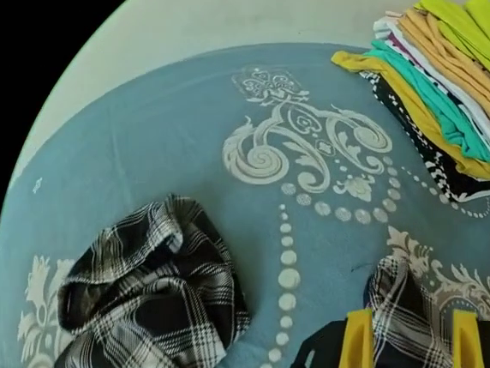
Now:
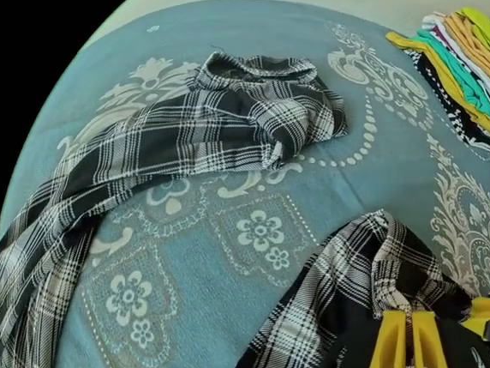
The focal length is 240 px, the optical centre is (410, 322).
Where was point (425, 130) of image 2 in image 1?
[385, 222]
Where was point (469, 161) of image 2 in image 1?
[459, 238]
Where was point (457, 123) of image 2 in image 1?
[440, 174]
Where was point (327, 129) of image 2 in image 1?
[215, 352]
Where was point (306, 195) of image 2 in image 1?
out of view
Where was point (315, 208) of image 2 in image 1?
out of view
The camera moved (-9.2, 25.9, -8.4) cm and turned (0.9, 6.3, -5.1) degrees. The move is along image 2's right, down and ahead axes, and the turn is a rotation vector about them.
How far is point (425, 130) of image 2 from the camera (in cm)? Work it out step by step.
In image 1: (385, 222)
Lens distortion: too large to triangulate
Depth by eye ≈ 41.5 cm
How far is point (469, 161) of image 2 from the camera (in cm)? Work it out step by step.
In image 1: (459, 238)
Lens distortion: too large to triangulate
Depth by eye ≈ 51.5 cm
